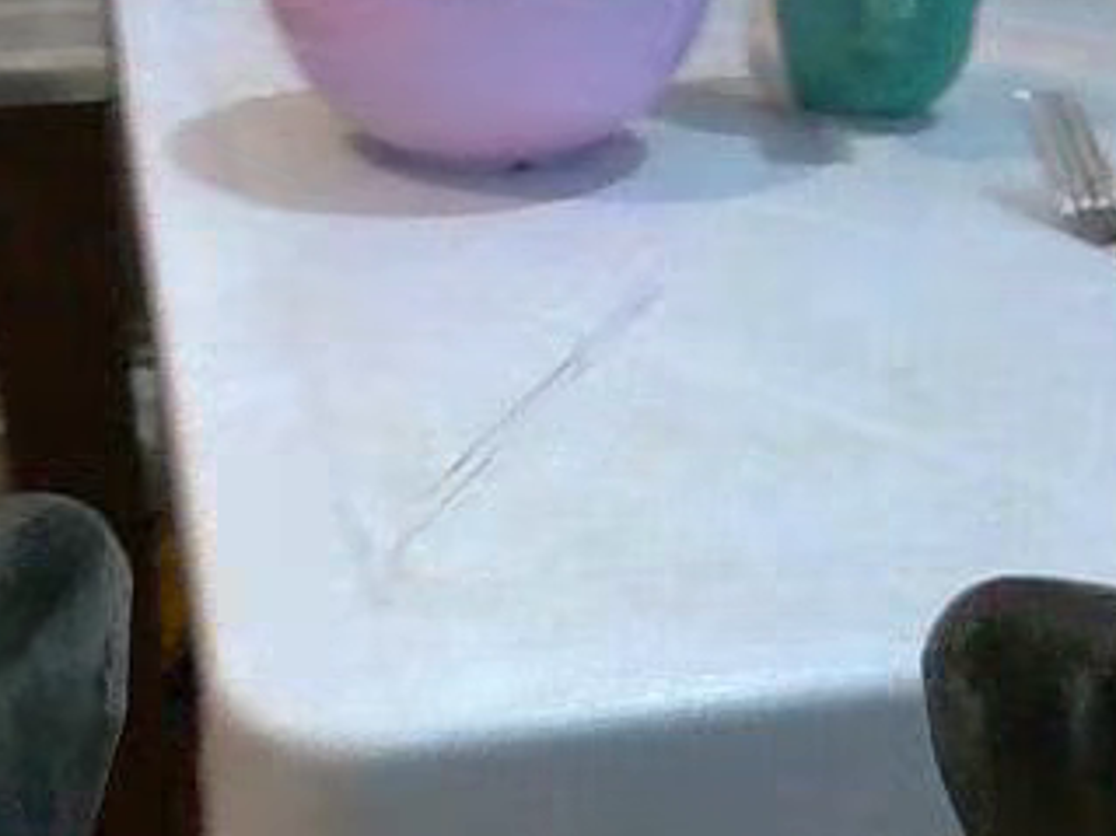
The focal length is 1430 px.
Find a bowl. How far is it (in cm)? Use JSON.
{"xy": [484, 19], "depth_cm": 38.1}
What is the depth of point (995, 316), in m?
0.352
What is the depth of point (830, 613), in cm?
24.3
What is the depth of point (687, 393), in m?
0.313
